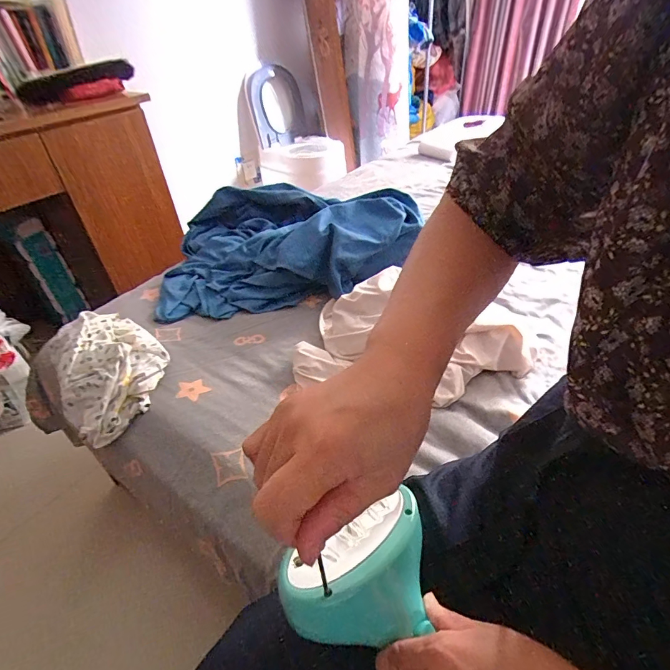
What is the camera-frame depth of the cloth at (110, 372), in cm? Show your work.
Edge pixels: (62, 429), (156, 339)
Physical size across the view ≈ 21.1 cm
Apparent size = sqrt((156 - 62)^2 + (429 - 339)^2) = 130 px
Focal length ≈ 400 px
Depth = focal length * physical size / apparent size = 400 * 21.1 / 130 = 64.9 cm
